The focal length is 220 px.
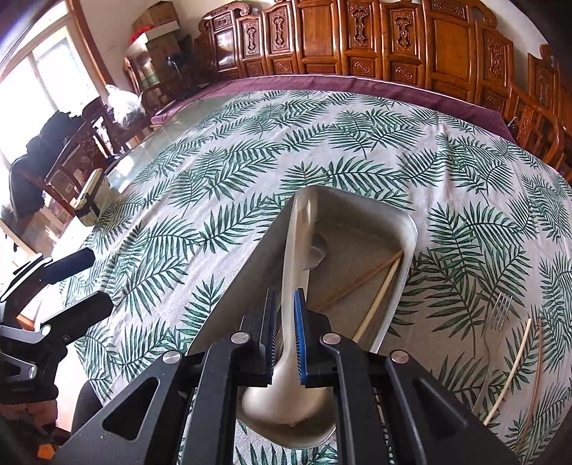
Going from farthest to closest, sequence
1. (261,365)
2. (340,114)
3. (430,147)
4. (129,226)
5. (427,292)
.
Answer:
(340,114) → (129,226) → (430,147) → (427,292) → (261,365)

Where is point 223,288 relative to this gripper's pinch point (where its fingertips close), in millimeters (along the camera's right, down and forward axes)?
(-68, 15, 102)

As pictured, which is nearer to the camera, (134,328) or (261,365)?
(261,365)

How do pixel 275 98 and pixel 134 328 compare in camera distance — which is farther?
pixel 275 98

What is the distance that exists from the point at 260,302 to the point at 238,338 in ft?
0.43

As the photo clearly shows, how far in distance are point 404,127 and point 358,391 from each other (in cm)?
43.9

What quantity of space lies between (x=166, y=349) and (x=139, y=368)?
0.05m

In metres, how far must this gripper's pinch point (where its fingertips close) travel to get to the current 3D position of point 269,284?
0.09

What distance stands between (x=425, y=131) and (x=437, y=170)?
0.407 feet

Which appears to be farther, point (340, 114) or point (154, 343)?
point (340, 114)

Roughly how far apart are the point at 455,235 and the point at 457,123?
34.5cm

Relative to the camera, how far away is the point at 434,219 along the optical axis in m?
0.22

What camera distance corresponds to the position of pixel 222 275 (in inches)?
9.48

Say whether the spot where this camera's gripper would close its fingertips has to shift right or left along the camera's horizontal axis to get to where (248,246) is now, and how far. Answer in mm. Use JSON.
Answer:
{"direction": "left", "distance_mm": 43}

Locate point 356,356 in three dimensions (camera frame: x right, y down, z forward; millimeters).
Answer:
(26, 41, 69)

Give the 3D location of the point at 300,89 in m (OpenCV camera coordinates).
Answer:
(0.071, -0.677, 0.810)

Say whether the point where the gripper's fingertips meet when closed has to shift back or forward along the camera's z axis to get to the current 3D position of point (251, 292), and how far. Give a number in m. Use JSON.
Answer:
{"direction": "forward", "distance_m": 0.064}

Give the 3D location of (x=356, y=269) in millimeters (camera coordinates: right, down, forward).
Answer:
(71, 28, 210)

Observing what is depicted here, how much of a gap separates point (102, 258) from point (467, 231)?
582mm

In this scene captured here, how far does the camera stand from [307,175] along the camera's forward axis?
30.1cm

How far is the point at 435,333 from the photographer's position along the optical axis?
15.8 cm

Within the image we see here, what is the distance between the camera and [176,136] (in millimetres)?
520

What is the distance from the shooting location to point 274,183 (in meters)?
0.31

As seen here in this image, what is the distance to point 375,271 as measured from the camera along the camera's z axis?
0.20 m

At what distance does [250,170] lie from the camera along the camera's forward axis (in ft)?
1.09

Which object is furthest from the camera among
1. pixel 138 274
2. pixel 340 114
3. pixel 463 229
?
pixel 340 114

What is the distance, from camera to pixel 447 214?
21.9 cm
